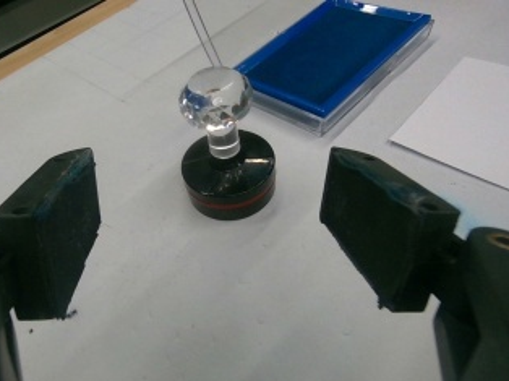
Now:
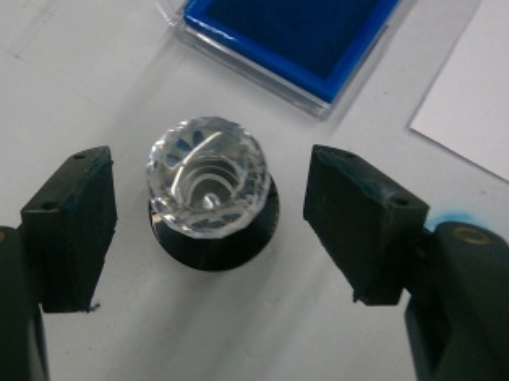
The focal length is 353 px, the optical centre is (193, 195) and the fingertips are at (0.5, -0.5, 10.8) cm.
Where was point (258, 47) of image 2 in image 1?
[277, 89]
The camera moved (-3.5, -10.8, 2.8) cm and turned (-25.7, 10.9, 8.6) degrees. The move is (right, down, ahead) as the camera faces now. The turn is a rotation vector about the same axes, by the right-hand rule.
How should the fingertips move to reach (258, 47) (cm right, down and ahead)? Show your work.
Same point in image 1: (277, 89)
Lens distortion: small
Without the rotation = (277, 89) rotated by (25.7, -10.9, -8.6) degrees = (186, -131)
Shift in y = -131 - 47 = -178 px
Pixels from centre = -131 - 195 = -326 px
Depth = (focal length × move down - pixels from centre × move ahead) / shift = (353 × (-10.8) - (-326) × 2.8) / (-178) = (-3812.4 - (-912.8)) / (-178) = -2899.6 / (-178) = 16.3 cm
Right of the camera = (x - centre x) × depth / focal length = (258 - 193) × 16.3 / 353 = 3.0 cm
Down from the camera = (y - centre y) × depth / focal length = (47 - 195) × 16.3 / 353 = -6.8 cm
From the fingertips = (right, down, depth) - fingertips = (3.0, -6.8, 16.3) - (0.5, -0.5, 10.8) = (2.5, -6.3, 5.5) cm
Is that point where the fingertips would close? no
